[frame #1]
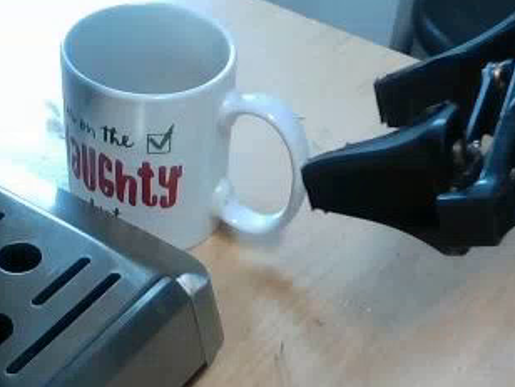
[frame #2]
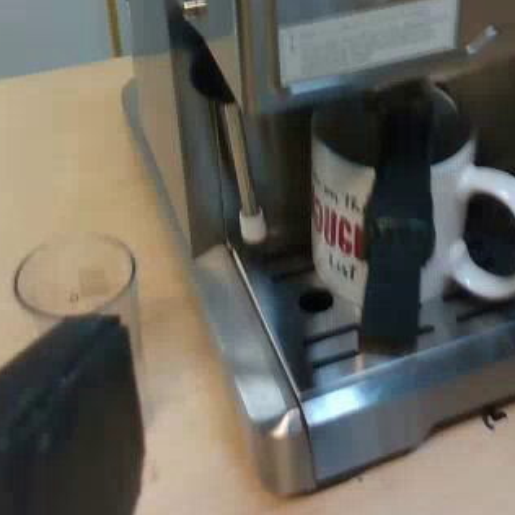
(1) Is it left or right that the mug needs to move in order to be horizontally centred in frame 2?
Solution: left
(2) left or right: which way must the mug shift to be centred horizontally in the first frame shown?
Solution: right
